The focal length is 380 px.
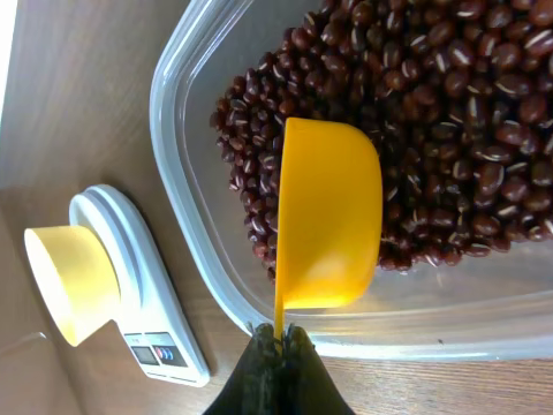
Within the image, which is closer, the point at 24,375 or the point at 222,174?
the point at 222,174

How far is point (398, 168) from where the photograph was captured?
0.12 meters

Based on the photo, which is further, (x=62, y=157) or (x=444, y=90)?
(x=62, y=157)

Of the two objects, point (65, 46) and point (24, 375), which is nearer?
point (65, 46)

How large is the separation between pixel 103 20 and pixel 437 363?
0.36m

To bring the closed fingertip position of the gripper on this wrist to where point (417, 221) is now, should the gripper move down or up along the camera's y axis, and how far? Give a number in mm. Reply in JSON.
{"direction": "up", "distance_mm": 30}

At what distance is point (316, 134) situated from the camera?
0.357 feet

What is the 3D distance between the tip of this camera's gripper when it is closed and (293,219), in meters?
0.03

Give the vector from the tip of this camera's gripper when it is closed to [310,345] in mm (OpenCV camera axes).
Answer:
(5, -5, -15)

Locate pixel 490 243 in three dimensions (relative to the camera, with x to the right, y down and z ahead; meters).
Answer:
(0.061, 0.010, 0.105)

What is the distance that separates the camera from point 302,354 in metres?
0.07

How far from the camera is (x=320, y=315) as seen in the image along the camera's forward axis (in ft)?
0.38

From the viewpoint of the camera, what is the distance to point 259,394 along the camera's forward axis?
6.1 cm

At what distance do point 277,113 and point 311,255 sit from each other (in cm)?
6.3

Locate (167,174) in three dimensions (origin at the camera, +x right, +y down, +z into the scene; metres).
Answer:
(-0.045, -0.013, 0.154)

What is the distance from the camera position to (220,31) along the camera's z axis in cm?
12.0

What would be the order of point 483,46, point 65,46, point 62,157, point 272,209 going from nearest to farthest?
point 483,46 → point 272,209 → point 65,46 → point 62,157

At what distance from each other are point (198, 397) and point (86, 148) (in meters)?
0.30

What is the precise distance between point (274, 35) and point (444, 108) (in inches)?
2.41

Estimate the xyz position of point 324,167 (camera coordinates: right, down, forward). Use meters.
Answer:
(0.013, -0.011, 0.103)

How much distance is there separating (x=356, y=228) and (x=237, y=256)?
0.224 ft

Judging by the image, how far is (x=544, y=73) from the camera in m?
0.08

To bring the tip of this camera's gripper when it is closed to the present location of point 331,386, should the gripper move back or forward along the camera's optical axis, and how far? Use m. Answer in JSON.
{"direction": "back", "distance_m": 0.031}

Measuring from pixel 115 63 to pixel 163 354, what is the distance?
0.28 meters

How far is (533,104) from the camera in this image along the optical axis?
0.284ft

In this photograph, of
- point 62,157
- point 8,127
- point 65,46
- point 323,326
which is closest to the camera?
point 323,326

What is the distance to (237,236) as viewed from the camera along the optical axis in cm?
16.0
